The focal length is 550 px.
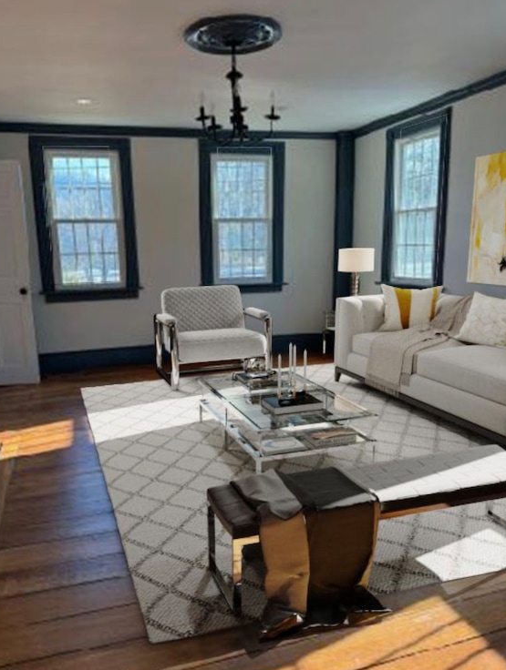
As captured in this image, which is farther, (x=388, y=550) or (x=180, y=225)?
(x=180, y=225)

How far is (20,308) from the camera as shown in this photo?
5.24 m

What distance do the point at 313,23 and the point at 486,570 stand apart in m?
2.90

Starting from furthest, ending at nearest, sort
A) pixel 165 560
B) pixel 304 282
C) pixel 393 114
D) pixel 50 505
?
pixel 304 282
pixel 393 114
pixel 50 505
pixel 165 560

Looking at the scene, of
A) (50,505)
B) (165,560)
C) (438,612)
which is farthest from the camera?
(50,505)

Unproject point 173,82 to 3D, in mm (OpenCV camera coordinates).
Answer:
(-602, -1914, 4206)

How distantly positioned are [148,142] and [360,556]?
200 inches

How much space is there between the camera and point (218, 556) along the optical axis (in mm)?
2316

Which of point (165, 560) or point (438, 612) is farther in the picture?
point (165, 560)

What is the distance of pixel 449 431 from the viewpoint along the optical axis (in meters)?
3.84

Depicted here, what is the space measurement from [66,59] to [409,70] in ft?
7.93

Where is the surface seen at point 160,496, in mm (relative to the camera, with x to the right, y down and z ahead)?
(-493, 858, 2882)

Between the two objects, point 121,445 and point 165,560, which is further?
point 121,445

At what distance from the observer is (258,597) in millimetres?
2055

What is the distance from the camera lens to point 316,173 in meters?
6.54

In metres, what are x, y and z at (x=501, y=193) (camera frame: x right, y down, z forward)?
(1.92, -1.09, 4.34)

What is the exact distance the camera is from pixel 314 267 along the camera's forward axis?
672cm

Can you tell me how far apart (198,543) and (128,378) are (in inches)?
128

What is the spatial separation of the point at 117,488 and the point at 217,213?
400cm

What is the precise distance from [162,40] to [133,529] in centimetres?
278

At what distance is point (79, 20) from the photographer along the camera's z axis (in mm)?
2959

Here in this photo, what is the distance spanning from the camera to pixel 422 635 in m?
1.80

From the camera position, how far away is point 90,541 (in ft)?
8.11
